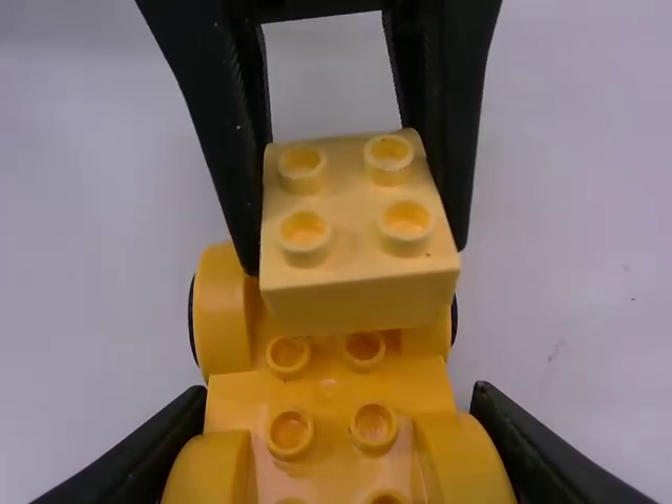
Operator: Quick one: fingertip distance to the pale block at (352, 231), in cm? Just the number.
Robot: 4.6
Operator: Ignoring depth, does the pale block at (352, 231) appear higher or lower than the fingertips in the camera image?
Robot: higher
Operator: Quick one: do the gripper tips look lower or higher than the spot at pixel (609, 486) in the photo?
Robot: higher
